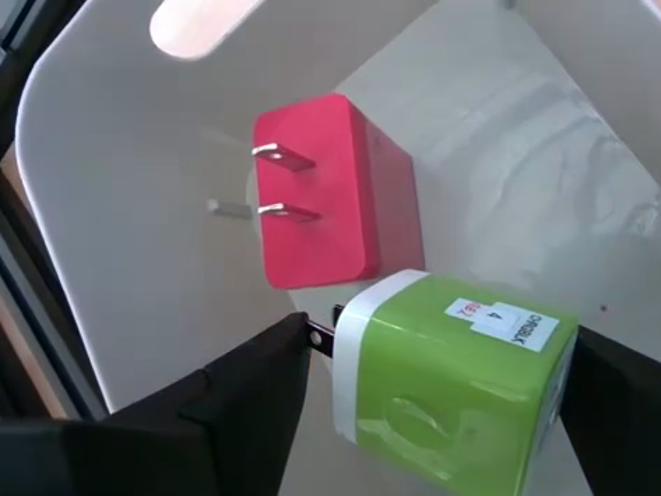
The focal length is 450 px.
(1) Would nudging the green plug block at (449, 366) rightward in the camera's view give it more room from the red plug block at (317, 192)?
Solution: yes
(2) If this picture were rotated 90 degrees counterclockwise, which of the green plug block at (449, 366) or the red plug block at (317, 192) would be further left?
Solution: the red plug block
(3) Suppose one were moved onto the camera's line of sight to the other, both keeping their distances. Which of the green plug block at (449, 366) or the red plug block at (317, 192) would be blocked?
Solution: the red plug block
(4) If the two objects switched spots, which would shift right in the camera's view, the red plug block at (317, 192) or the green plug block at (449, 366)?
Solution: the red plug block
